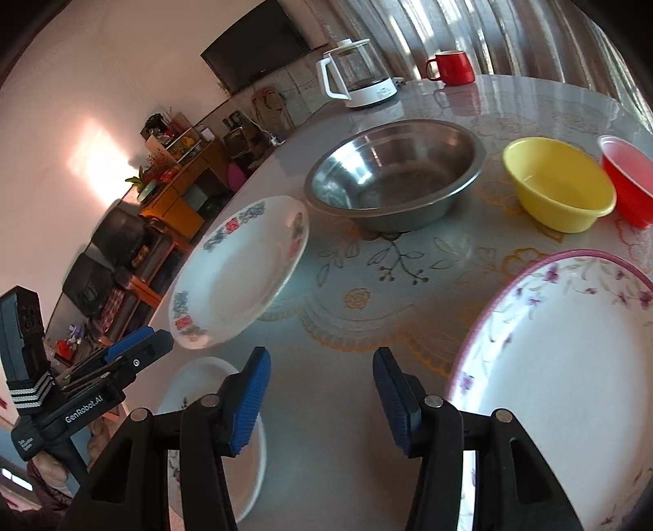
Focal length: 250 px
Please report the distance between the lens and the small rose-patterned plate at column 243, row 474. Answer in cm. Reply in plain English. Maybe 13.9 cm.
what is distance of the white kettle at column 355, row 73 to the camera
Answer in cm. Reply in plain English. Depth: 41.5 cm.
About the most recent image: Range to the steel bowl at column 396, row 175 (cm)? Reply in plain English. The steel bowl at column 396, row 175 sits about 25.0 cm away.
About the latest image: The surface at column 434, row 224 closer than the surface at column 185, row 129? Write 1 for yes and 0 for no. 1
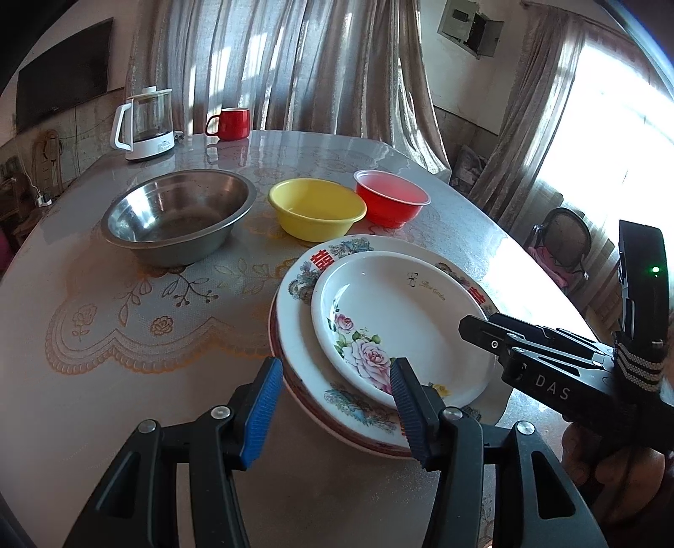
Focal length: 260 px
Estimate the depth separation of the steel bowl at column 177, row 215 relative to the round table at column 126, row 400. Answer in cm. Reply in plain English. 13.1 cm, approximately.
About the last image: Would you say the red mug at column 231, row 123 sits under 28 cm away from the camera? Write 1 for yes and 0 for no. 0
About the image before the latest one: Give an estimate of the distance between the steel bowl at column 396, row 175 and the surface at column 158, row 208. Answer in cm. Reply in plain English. It comes to 260.2 cm.
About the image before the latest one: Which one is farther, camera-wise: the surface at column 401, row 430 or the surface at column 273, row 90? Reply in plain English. The surface at column 273, row 90, it's more distant.
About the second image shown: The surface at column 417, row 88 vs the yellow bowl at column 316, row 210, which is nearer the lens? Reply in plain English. Closer: the yellow bowl at column 316, row 210
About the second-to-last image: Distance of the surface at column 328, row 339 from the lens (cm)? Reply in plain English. About 18.7 cm.
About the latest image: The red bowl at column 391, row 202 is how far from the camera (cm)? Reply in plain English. Somewhere near 30.7 cm.
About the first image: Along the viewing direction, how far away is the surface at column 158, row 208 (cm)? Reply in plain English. Close to 207.8 cm.
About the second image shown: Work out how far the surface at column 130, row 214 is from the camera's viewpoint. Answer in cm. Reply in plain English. 21.1 cm, roughly.
